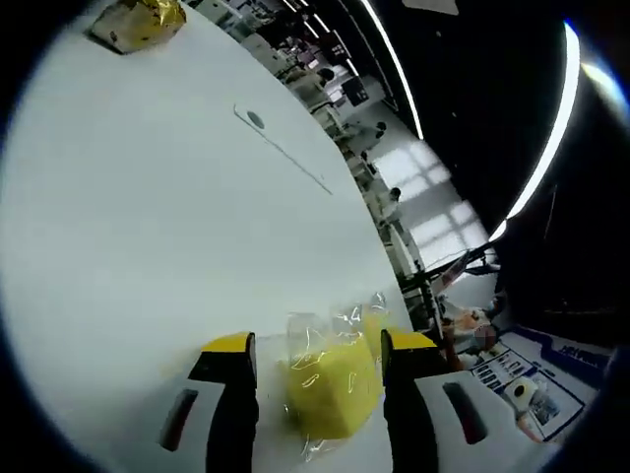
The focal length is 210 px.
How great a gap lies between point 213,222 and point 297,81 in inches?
106.48

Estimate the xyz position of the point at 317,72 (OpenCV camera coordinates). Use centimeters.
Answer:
(-1.8, -218.7, 214.8)

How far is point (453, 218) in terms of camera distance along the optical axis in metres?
4.33

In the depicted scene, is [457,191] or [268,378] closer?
[268,378]

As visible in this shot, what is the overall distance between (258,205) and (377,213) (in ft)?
13.24

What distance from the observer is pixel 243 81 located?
341 mm

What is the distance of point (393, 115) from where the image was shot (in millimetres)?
5450

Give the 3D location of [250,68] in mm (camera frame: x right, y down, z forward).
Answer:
(-199, -489, 436)

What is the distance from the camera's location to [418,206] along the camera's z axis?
473.6 centimetres

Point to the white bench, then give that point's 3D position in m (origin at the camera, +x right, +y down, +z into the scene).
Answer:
[167,227], at (-0.096, -0.006, 0.108)

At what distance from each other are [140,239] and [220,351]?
0.252 feet

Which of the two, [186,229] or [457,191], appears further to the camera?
[457,191]

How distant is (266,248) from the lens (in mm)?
191

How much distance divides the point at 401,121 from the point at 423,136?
90.4 cm

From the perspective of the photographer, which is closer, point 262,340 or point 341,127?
point 262,340

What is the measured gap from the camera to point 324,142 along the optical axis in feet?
2.58

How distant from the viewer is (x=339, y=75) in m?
5.13

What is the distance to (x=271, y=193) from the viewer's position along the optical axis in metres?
0.24

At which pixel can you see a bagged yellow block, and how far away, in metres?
[332,386], 0.112 metres
